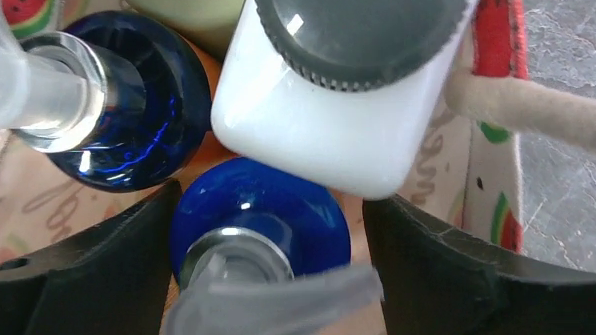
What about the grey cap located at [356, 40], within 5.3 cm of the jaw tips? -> No
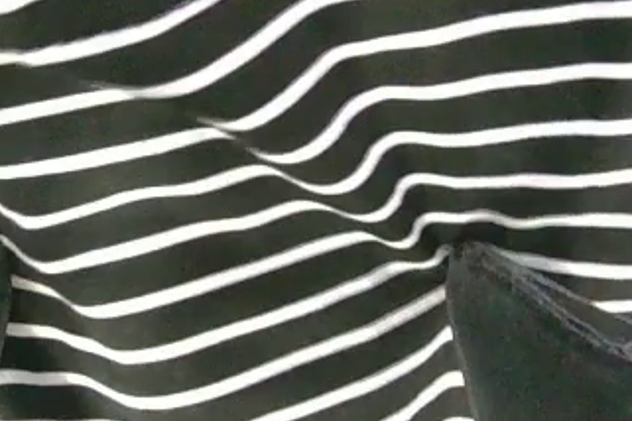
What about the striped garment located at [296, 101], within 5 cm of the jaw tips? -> Yes
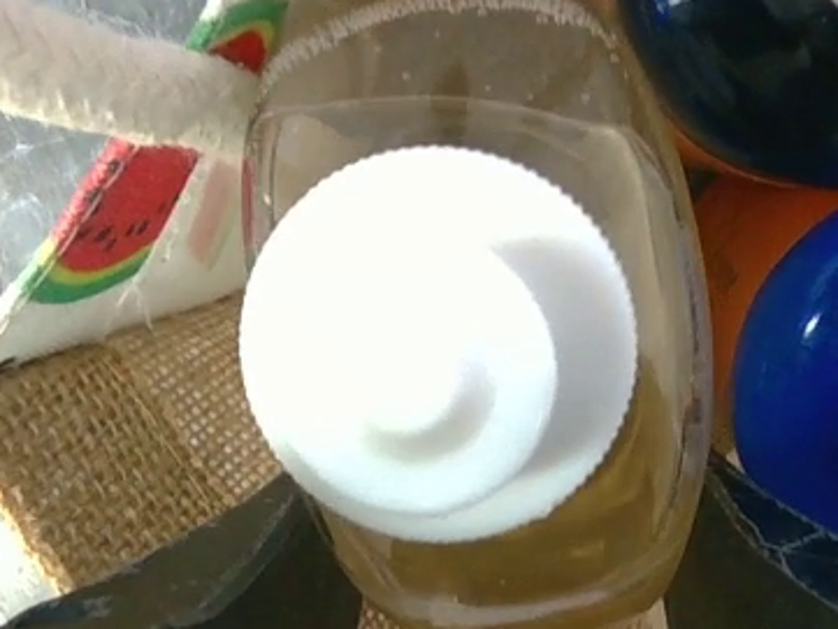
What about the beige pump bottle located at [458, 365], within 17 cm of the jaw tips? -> Yes
